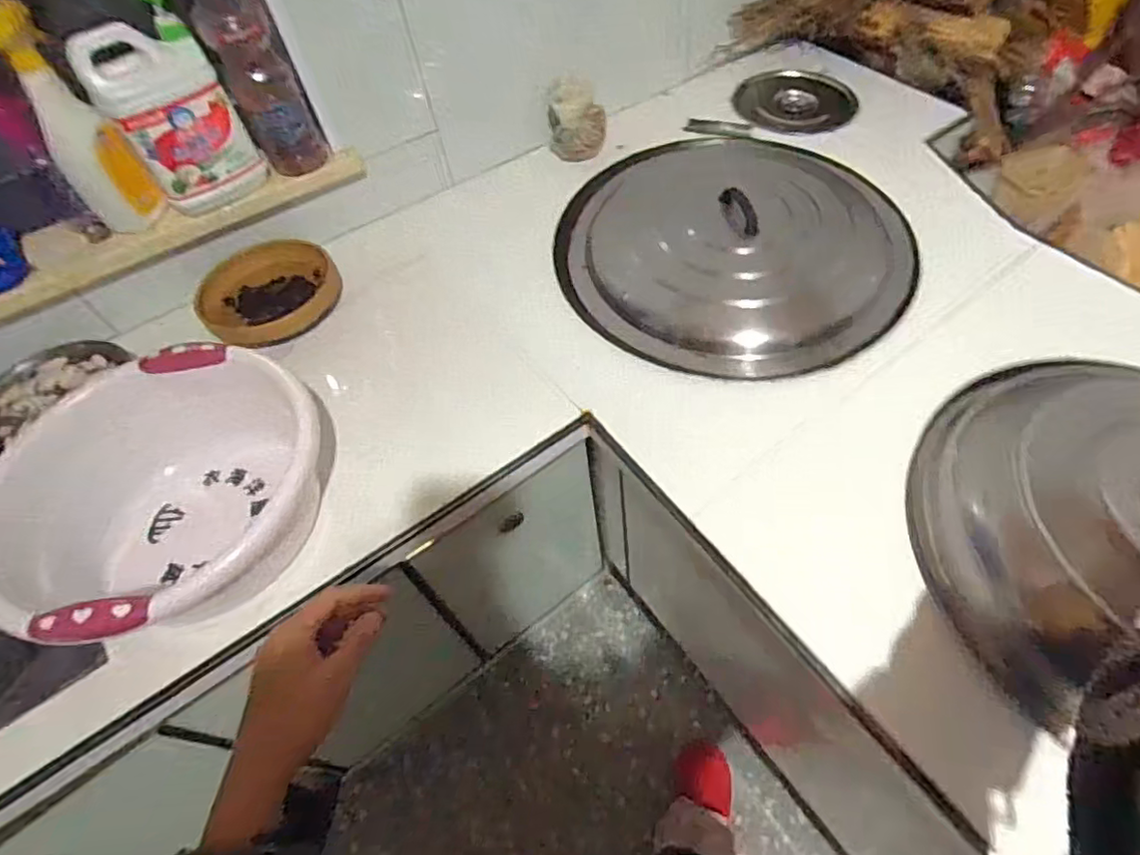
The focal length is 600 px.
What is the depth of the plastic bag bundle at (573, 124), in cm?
117.8
